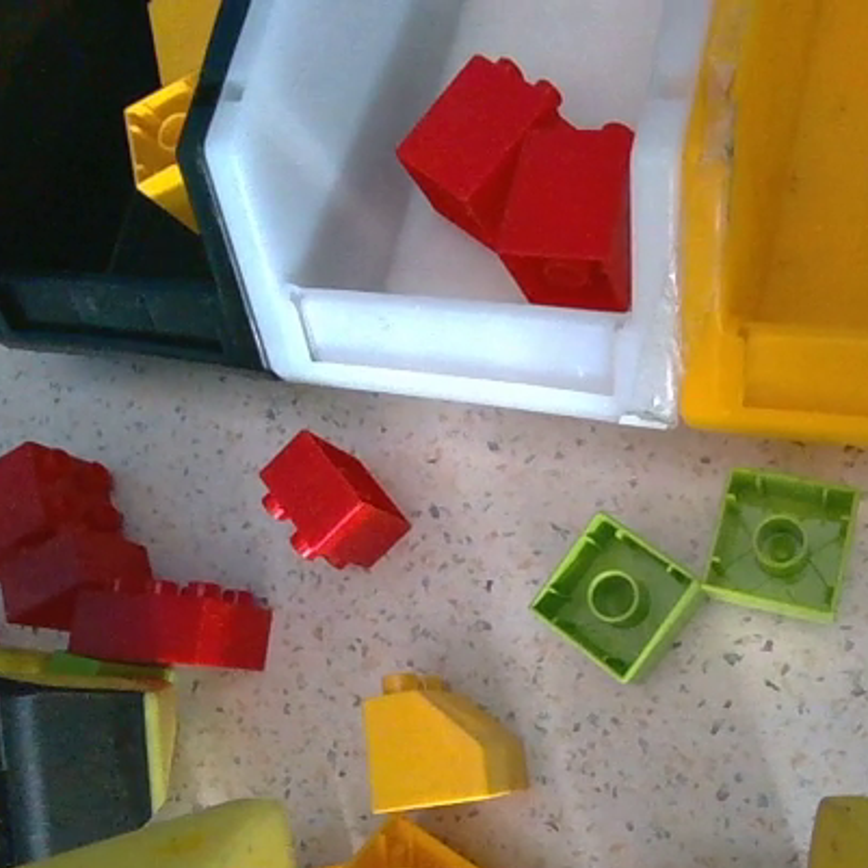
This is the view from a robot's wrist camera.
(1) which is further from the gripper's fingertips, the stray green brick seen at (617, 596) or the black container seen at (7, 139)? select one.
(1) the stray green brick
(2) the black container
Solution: 2
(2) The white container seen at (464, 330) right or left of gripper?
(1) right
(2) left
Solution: 2
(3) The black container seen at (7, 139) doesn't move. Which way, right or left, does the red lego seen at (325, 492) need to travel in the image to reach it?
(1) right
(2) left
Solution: 2
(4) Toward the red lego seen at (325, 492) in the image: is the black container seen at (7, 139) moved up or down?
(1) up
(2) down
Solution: 2
